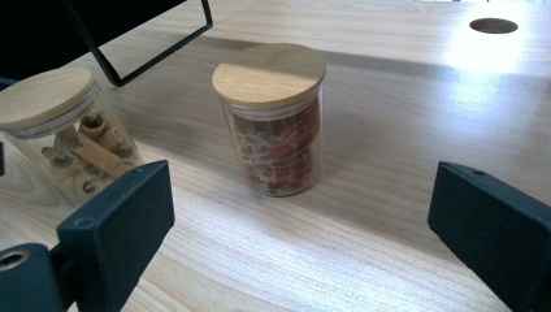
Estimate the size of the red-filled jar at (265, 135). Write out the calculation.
True span ~ 9.7 cm
Edge pixels: (262, 193), (270, 44)
Apparent span = sqrt((270 - 262)**2 + (193 - 44)**2) = 149 px
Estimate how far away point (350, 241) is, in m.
0.166
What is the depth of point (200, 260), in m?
0.170
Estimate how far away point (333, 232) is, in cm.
17.2
